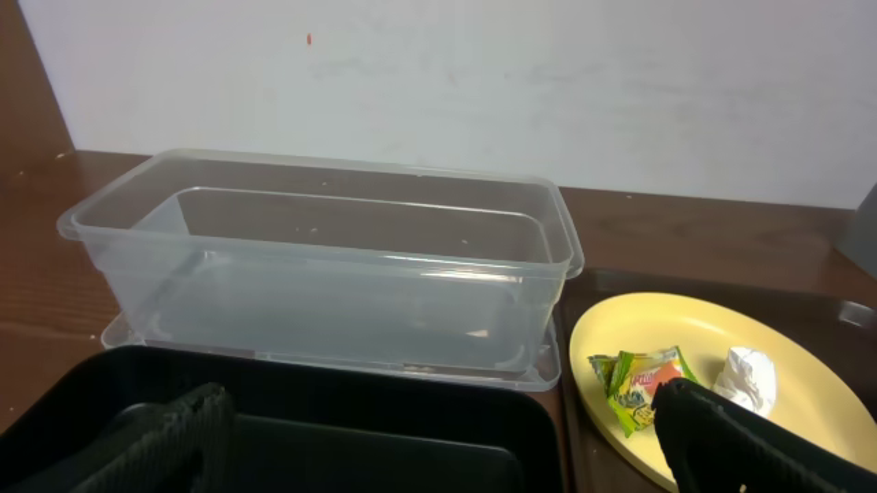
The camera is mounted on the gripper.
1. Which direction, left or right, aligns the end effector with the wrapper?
Right
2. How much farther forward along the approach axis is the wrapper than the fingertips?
Approximately 134 millimeters
